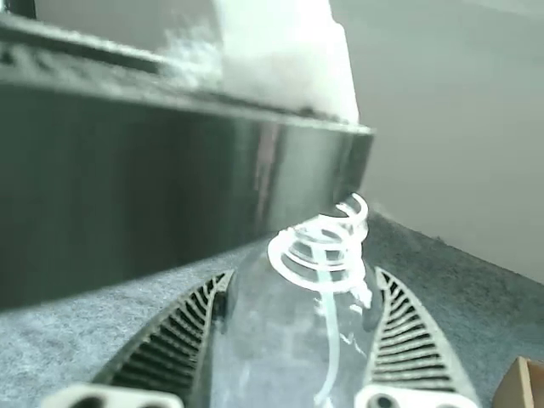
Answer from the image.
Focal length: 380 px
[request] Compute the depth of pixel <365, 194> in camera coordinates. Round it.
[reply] 0.48 m.
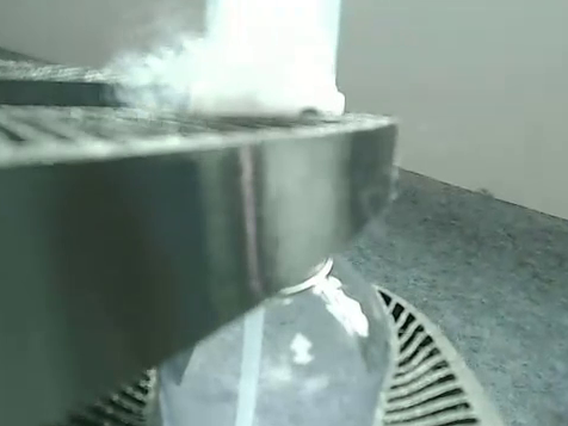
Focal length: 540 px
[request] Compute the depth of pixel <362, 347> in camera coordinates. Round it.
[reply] 0.09 m.
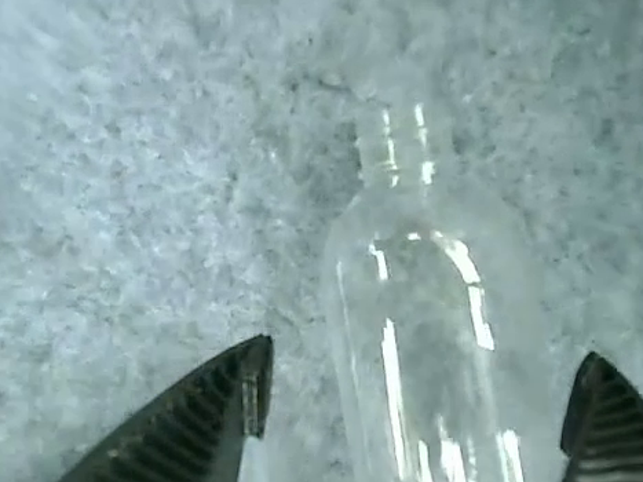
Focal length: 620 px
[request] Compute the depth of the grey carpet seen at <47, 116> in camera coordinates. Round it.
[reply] 0.12 m.
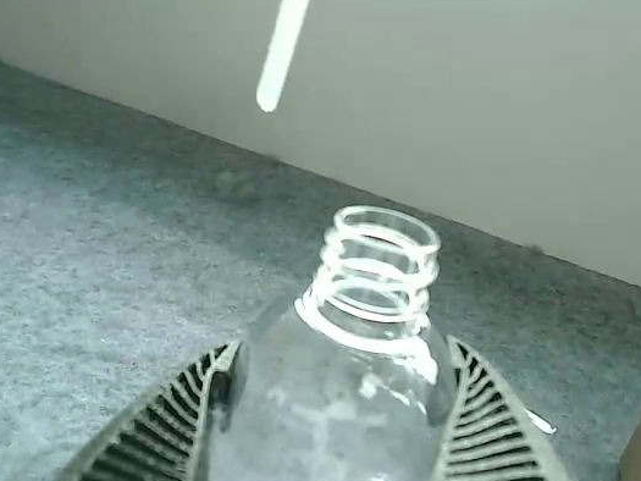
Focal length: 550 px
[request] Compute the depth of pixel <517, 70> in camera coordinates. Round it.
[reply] 0.41 m.
